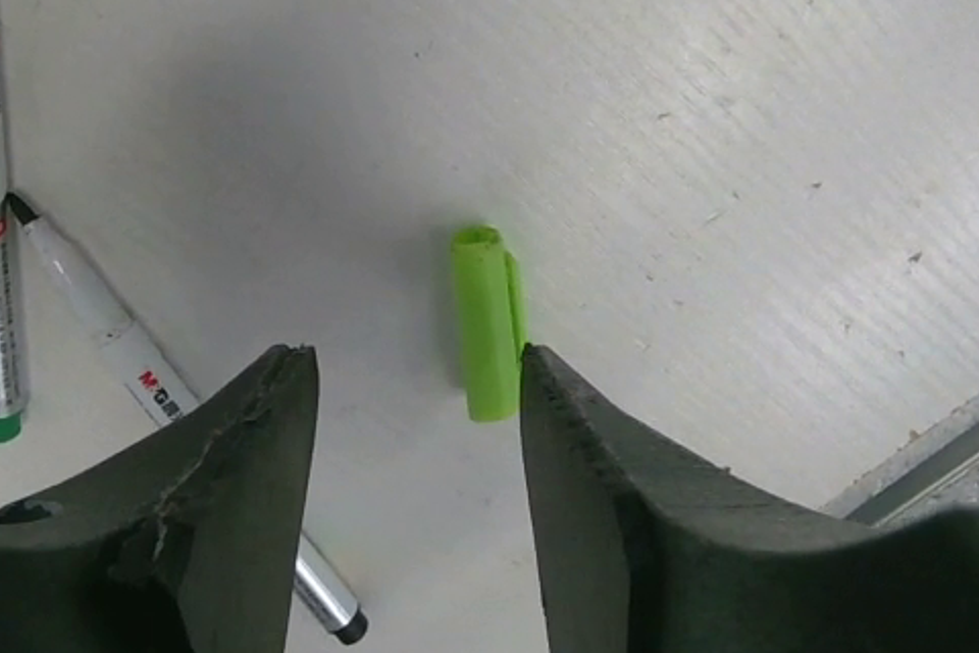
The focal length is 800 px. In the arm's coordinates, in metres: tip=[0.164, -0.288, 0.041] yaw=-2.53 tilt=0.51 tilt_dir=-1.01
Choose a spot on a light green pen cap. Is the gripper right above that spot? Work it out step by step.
Light green pen cap: at (488, 282)
Where the gripper would land: (414, 305)
Gap right in the image ~ 0.014 m
Gap up in the image ~ 0.010 m
Image right, in the arm's axes = (cos(yaw), sin(yaw)) = (cos(-2.53), sin(-2.53)) = (-0.819, -0.574)
Image up, in the arm's axes = (-sin(yaw), cos(yaw)) = (0.574, -0.819)
Move = gap right * image right + gap up * image up = 0.014 * (-0.819, -0.574) + 0.010 * (0.574, -0.819) = (-0.006, -0.016) m
Goal = tip + move = (0.164, -0.288) + (-0.006, -0.016) = (0.158, -0.304) m
Distance to move = sqrt((-0.006)**2 + (-0.016)**2) = 0.017 m
Lined up (within 0.02 m)? 0.017 < 0.02, so yes
